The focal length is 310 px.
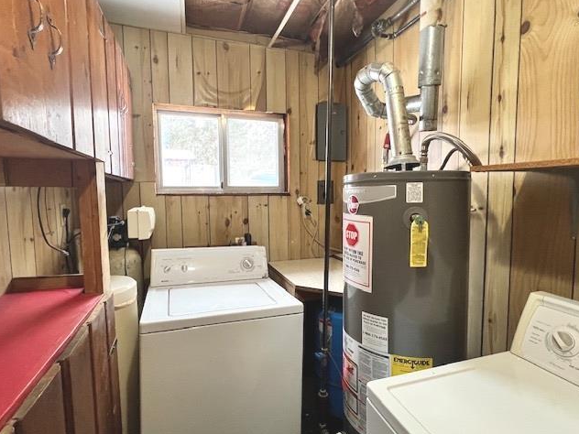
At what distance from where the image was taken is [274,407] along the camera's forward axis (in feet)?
4.85

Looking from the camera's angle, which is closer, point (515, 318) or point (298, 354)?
point (515, 318)

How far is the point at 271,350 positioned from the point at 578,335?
1.12 metres

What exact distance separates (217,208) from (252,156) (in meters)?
0.50

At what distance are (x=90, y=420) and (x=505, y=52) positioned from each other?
6.35ft

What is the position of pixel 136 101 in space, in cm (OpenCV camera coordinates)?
(-104, -79, 209)

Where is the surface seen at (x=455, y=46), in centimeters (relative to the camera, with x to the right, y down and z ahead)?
(76, -78, 140)

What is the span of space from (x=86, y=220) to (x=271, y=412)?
120cm

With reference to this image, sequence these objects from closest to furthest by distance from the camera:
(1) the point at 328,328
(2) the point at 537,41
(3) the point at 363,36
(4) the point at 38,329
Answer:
(4) the point at 38,329
(2) the point at 537,41
(1) the point at 328,328
(3) the point at 363,36

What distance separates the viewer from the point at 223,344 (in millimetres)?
1382

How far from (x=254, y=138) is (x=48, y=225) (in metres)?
1.46

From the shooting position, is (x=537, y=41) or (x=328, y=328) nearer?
(x=537, y=41)

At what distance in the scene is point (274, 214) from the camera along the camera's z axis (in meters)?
2.43

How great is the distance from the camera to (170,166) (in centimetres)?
225

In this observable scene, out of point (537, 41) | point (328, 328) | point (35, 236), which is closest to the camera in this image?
point (537, 41)

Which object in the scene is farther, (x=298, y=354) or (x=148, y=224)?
(x=148, y=224)

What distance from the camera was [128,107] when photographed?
74.9 inches

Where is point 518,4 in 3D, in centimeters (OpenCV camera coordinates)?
(84, -78, 112)

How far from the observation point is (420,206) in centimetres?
101

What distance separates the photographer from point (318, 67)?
8.00ft

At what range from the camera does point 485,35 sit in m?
1.26

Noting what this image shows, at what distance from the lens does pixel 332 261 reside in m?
2.44

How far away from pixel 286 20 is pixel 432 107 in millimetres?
1174
